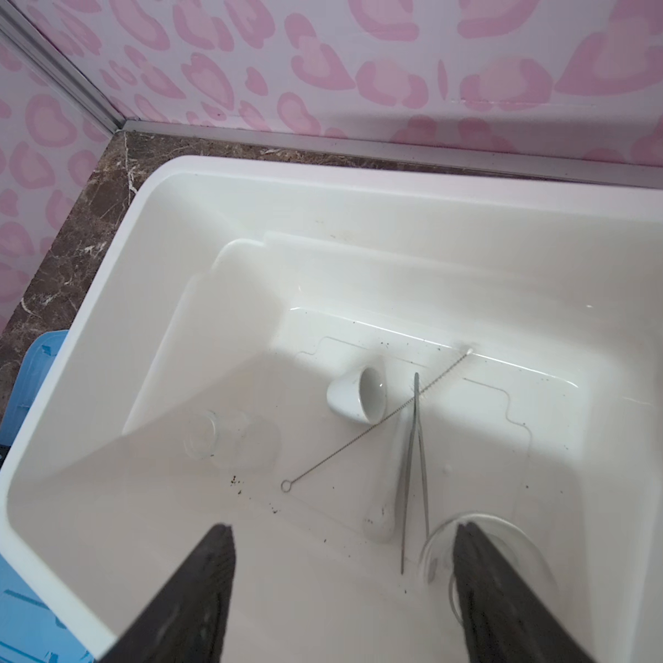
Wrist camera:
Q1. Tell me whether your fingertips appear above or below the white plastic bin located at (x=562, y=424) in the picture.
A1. below

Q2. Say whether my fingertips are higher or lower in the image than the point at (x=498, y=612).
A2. higher

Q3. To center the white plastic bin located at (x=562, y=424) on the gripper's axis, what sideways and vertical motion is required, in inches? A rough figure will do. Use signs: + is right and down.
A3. (6, 4)

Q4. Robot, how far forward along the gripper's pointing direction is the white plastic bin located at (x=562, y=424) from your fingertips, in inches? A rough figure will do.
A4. 6

